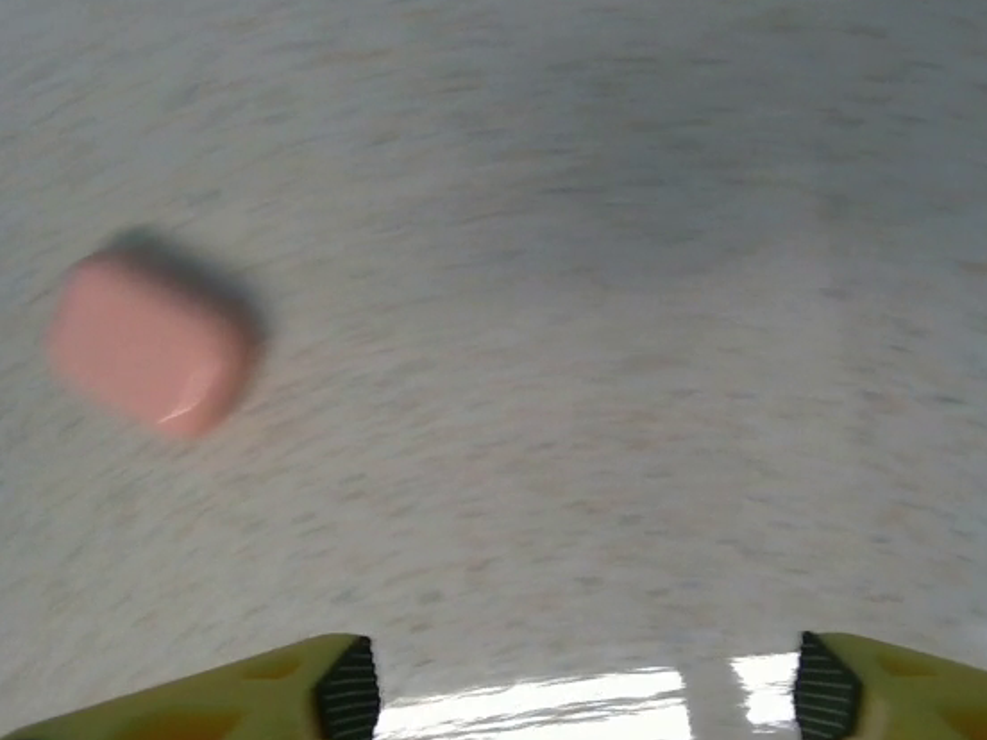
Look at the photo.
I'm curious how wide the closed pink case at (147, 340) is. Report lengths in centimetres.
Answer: approximately 5.8 centimetres
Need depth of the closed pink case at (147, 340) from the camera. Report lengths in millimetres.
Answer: approximately 201 millimetres
